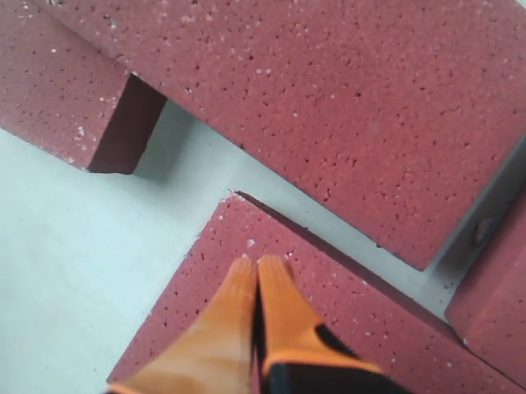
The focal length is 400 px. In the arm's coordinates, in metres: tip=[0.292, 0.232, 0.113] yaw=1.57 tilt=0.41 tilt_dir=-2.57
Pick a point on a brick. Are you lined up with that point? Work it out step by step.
Brick: pixel (379, 322)
Spot straight below the gripper: (293, 244)
Offset right in the image: about 0.040 m
Offset up in the image: about -0.033 m
Image right, in the arm's axes = (cos(yaw), sin(yaw)) = (cos(1.57), sin(1.57)) = (0.001, 1.000)
Image up, in the arm's axes = (-sin(yaw), cos(yaw)) = (-1.000, 0.001)
Move = offset right * image right + offset up * image up = 0.040 * (0.001, 1.000) + (-0.033) * (-1.000, 0.001) = (0.033, 0.040) m
Target = tip + move = (0.292, 0.232) + (0.033, 0.040) = (0.325, 0.272) m
Length of the move = sqrt(0.033^2 + 0.040^2) = 0.052 m
Lined up (within 0.02 m)? 0.052 >= 0.02, so no
